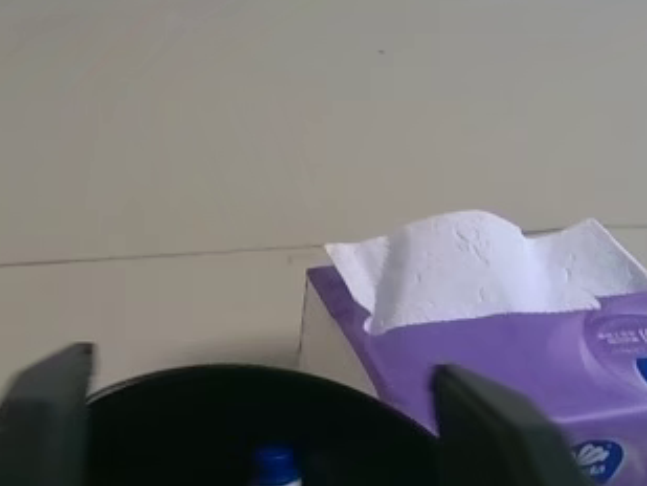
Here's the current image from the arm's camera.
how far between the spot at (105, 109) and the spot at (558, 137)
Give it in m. 0.299 m
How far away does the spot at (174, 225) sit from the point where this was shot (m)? 0.441 m
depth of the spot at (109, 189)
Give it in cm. 47.1 cm
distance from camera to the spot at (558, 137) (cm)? 57.1 cm
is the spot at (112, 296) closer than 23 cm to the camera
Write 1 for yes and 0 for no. 0
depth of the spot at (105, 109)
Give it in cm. 56.9 cm
